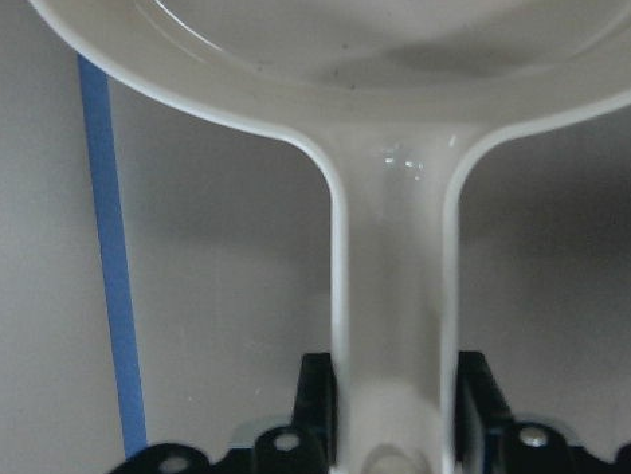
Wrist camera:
How much is the distance from the spot at column 466, row 289 to the spot at column 544, row 65?
a) 5.2 cm b) 12.7 cm c) 8.1 cm
Answer: c) 8.1 cm
Say the depth of the spot at column 466, row 289.
a) 37.6 cm b) 62.9 cm c) 22.5 cm
Answer: c) 22.5 cm
Give the depth of the spot at column 458, row 149 relative to the camera.
a) 9.5 cm b) 15.1 cm c) 6.0 cm d) 24.1 cm
Answer: b) 15.1 cm
The spot at column 536, row 262 is how far from the spot at column 536, row 93?
a) 4.0 cm b) 6.8 cm c) 2.3 cm d) 1.3 cm
Answer: b) 6.8 cm
Depth estimate for the spot at column 157, row 292, please.
a) 23.8 cm b) 49.9 cm c) 104.8 cm
Answer: a) 23.8 cm
The spot at column 536, row 93 vs the spot at column 604, row 423, which is nearer the lens?
a) the spot at column 604, row 423 b) the spot at column 536, row 93
Answer: b) the spot at column 536, row 93
